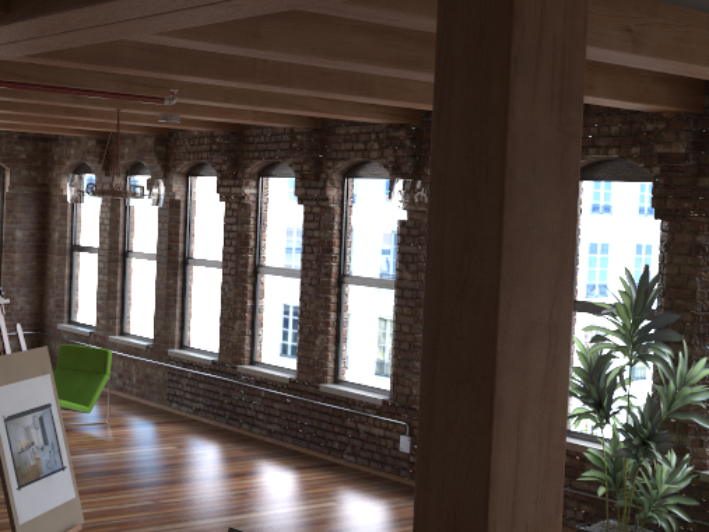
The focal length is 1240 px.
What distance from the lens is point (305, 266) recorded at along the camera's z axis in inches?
475

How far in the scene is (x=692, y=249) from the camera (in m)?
8.45

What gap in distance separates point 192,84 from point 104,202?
1.55 metres

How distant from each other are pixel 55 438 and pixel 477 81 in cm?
398

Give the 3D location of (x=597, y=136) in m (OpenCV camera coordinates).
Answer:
(1.80, -0.96, 9.09)

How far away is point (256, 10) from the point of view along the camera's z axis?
15.3 ft

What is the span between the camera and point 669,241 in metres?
8.62

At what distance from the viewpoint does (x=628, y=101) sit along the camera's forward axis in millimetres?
7864

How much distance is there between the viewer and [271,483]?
10613 mm

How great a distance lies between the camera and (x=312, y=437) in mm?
11950

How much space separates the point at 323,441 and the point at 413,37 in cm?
588

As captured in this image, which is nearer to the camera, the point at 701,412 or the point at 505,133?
the point at 505,133

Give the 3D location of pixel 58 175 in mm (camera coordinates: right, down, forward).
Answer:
(-3907, -1191, 16470)

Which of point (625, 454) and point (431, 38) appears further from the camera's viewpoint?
point (625, 454)

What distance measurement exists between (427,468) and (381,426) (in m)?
7.82

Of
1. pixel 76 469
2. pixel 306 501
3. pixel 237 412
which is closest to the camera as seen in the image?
pixel 306 501

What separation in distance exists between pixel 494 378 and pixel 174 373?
1120 cm

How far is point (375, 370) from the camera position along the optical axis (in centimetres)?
1147

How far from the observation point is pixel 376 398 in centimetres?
1117

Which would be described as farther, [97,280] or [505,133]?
[97,280]

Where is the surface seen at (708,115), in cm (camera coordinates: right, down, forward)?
(240, -102, 831)

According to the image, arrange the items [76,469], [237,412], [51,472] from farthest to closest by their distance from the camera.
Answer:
[237,412] > [76,469] > [51,472]

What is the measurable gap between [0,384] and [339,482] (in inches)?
203
